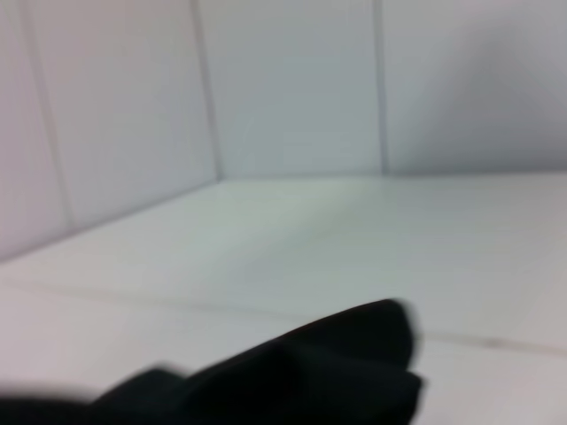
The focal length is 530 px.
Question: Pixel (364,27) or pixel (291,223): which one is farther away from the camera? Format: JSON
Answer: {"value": "pixel (364,27)"}

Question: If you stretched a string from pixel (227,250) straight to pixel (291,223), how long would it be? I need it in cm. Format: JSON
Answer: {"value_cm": 13.6}

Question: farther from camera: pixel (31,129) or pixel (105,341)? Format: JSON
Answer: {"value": "pixel (31,129)"}

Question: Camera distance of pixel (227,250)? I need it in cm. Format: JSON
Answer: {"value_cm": 74.6}

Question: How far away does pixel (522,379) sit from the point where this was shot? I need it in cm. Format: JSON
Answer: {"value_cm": 34.5}

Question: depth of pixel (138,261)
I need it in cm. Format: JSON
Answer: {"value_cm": 75.4}

